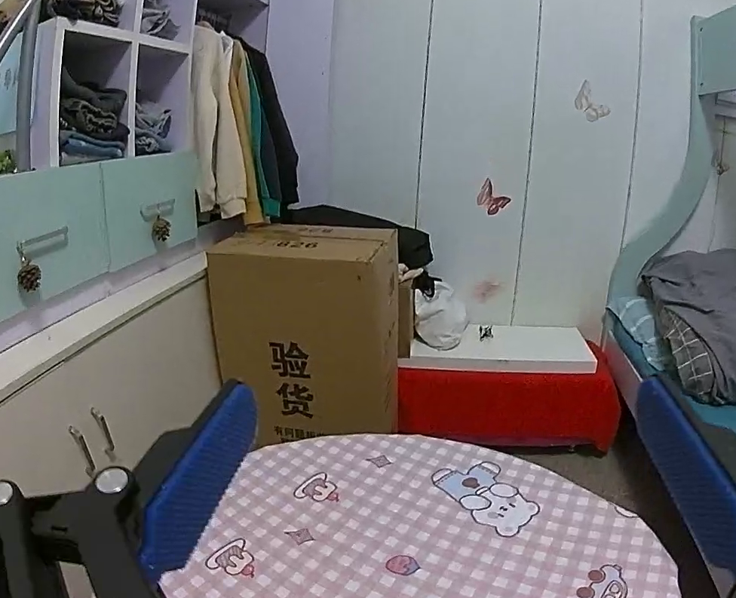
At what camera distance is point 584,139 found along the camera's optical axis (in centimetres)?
147.8

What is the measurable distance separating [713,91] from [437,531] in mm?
1629

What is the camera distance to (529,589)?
0.37m

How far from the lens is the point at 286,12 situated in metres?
1.46

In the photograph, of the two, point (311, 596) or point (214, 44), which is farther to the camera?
point (214, 44)

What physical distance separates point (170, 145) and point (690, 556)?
1.92 metres

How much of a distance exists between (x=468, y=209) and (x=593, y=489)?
1.11 meters

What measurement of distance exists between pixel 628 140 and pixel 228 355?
5.023 feet

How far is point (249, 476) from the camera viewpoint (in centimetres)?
54.5

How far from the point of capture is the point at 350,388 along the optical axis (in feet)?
3.85

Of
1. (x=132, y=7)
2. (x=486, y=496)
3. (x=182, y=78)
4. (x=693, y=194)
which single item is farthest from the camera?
(x=693, y=194)

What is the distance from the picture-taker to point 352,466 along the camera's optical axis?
56.9 cm

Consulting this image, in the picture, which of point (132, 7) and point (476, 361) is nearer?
point (132, 7)

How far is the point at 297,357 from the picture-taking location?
116.3 centimetres

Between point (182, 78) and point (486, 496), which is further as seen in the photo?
point (182, 78)

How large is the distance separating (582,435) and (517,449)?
9.89 inches

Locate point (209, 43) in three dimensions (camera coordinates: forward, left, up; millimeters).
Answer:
(1125, 482, 702)

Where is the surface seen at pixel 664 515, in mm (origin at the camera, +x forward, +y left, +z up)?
(1158, -912, -740)

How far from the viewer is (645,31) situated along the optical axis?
50.26 inches

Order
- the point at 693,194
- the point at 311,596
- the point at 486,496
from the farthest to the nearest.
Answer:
1. the point at 693,194
2. the point at 486,496
3. the point at 311,596

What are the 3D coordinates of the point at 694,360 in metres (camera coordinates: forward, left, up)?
(1.045, -0.885, -0.195)

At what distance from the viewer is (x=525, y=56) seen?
4.672ft

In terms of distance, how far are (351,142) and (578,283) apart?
3.356 ft
